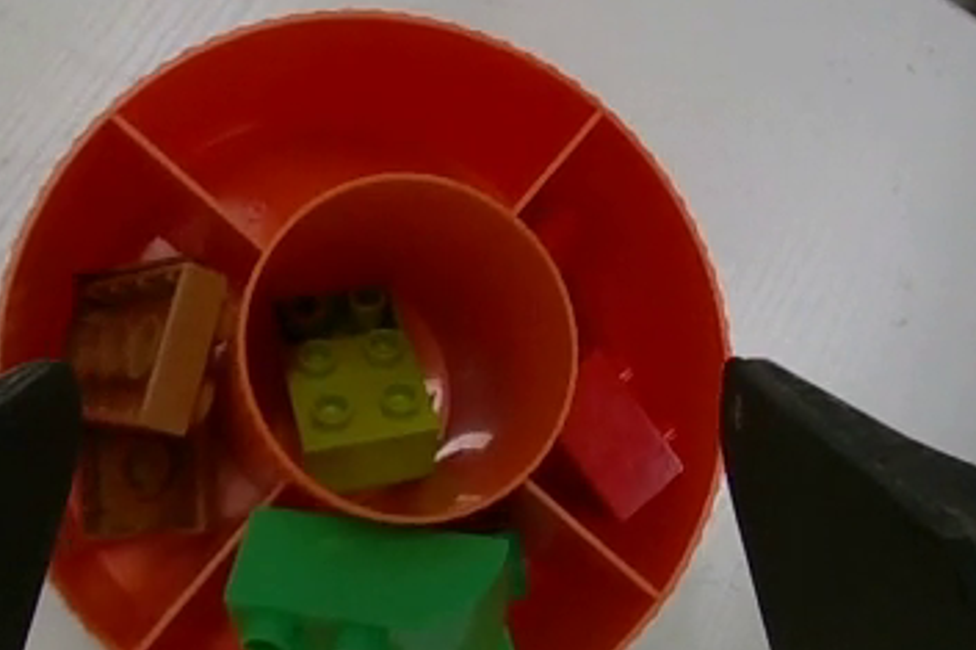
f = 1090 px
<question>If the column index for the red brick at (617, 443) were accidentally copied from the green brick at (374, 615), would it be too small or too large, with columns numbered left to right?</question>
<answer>too small</answer>
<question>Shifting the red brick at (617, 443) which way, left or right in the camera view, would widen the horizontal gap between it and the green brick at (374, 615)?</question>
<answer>right</answer>
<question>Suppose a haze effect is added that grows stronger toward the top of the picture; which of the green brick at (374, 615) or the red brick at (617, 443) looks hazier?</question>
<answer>the red brick</answer>
